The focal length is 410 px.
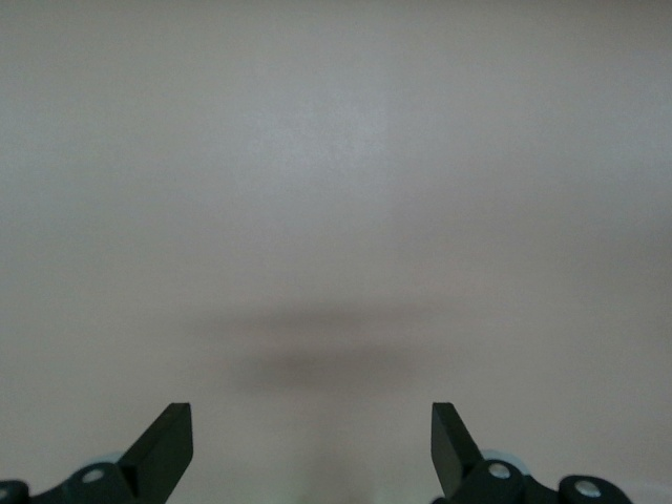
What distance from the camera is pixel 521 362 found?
0.62 metres

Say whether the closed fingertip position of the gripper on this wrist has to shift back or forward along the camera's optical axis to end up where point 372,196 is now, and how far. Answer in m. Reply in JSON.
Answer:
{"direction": "forward", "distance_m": 0.414}

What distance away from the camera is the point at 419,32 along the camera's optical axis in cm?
54.1

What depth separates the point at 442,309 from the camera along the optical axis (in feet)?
2.00

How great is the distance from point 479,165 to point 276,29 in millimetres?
331

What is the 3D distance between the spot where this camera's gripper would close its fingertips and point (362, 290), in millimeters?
440

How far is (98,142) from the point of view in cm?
55.5

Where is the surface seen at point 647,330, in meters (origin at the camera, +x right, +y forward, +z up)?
(0.470, 0.615, -0.112)

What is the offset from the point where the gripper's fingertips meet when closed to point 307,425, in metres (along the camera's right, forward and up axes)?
(-0.040, 0.471, -0.203)

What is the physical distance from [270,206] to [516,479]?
20.14 inches

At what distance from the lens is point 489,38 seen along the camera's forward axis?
54.4 centimetres

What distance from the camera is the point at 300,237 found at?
58.6cm

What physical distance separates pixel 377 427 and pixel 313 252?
297 millimetres

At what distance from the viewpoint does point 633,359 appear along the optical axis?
2.043 ft

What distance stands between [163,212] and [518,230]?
1.671 ft

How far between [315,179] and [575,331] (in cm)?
45.4

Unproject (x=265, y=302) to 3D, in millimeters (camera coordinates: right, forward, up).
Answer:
(-109, 600, -68)

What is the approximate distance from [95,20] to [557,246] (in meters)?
0.71

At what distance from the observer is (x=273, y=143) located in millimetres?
561

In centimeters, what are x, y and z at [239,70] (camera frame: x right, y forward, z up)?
(-13.3, 54.3, 24.9)

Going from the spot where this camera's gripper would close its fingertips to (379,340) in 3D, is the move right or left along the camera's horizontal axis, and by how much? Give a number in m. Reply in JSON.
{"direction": "right", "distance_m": 0.071}

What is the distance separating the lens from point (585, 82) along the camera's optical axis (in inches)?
21.79
